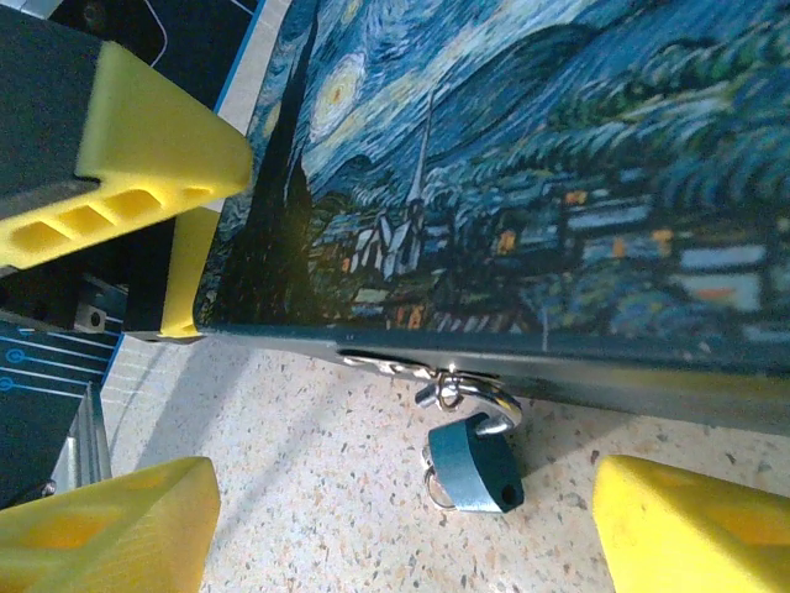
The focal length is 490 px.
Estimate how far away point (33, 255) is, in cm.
11.3
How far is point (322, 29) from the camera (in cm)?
13.7
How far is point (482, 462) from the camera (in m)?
0.121
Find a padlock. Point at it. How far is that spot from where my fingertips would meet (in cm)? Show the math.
Where the fingertips would meet: at (404, 481), depth ≈ 9.3 cm
Padlock: at (475, 467), depth ≈ 12.0 cm
Ahead = object depth - fingertip depth = 12.0 - 9.3 = 2.7 cm
Right of the fingertips ≈ 1.8 cm
Down from the fingertips ≈ 0.7 cm
Total distance = √(ahead² + right² + down²) = √(2.7² + 1.8² + 0.7²) = 3.3 cm
